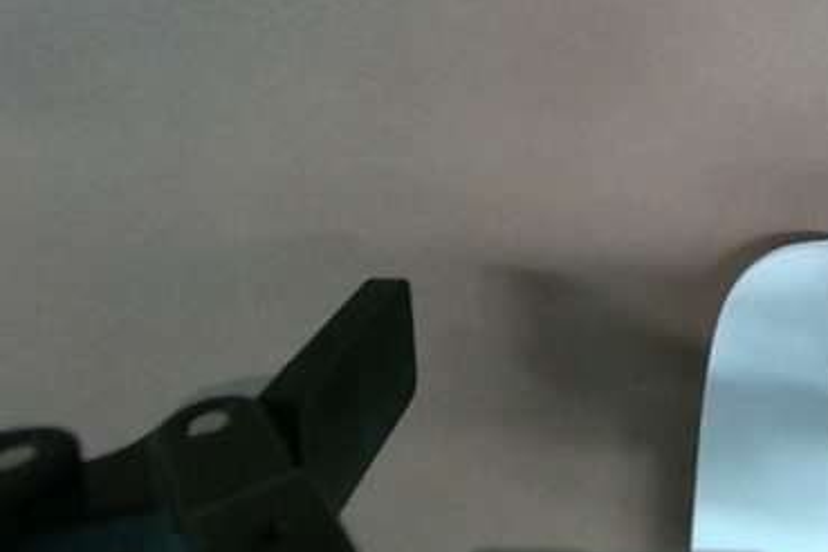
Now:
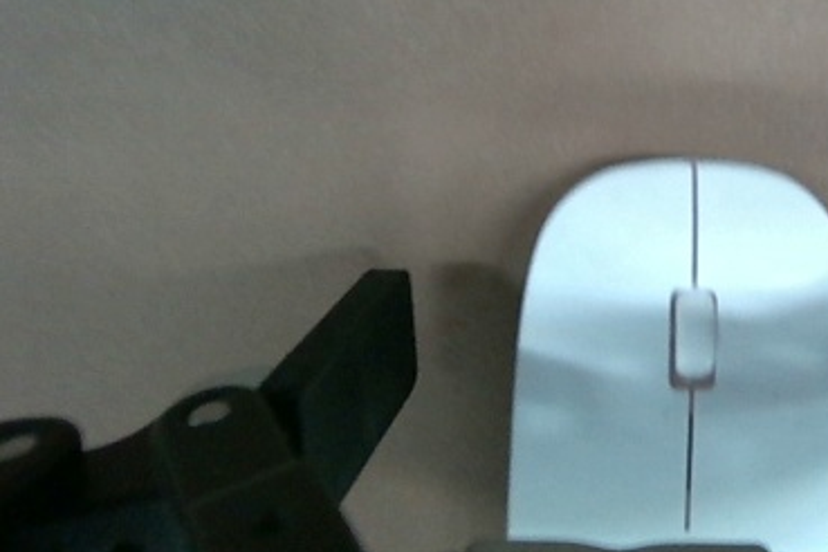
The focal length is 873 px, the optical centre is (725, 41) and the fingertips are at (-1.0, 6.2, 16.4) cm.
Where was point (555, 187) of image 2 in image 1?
[733, 259]
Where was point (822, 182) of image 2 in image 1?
out of view
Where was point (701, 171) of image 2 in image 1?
out of view
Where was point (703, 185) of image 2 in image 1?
out of view
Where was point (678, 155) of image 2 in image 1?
out of view
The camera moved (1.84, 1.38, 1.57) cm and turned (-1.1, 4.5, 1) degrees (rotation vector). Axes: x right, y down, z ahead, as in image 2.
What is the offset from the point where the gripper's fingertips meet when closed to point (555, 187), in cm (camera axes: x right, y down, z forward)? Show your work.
Same point in image 1: (733, 259)
Lens distortion: small
Corrected for the turn = (733, 259) rotated by (1.1, -4.5, -1) degrees = (668, 242)
Shift in x = 668 − 555 = 113 px
Pixels from centre = 668 − 725 = -57 px
Depth = (focal length × move right − pixels from centre × move ahead) ÷ shift = (873 × 1.84 − (-57) × 1.57) ÷ 113 = (1606.32 − (-89.49)) ÷ 113 = 1695.81 ÷ 113 = 15.0 cm
Right of the camera = (x − centre x) × depth ÷ focal length = (555 − 725) × 15.0 ÷ 873 = -2.9 cm
Down from the camera = (y − centre y) × depth ÷ focal length = (187 − 41) × 15.0 ÷ 873 = 2.5 cm
From the fingertips = (right, down, depth) − fingertips = (-2.9, 2.5, 15.0) − (-1.0, 6.2, 16.4) = (-1.9, -3.7, -1.4) cm
Is that point where the fingertips would close? no
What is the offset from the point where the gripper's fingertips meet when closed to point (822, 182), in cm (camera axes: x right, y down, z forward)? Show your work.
Same point in image 1: out of view, so can't triangulate
Depth by eye ≈ 15.8 cm
Right of the camera = (x − centre x) × depth ÷ focal length = (822 − 725) × 15.8 ÷ 873 = 1.8 cm
Down from the camera = (y − centre y) × depth ÷ focal length = (182 − 41) × 15.8 ÷ 873 = 2.6 cm
From the fingertips = (right, down, depth) − fingertips = (1.8, 2.6, 15.8) − (-1.0, 6.2, 16.4) = (2.8, -3.6, -0.6) cm
Is that point where the fingertips would close? no
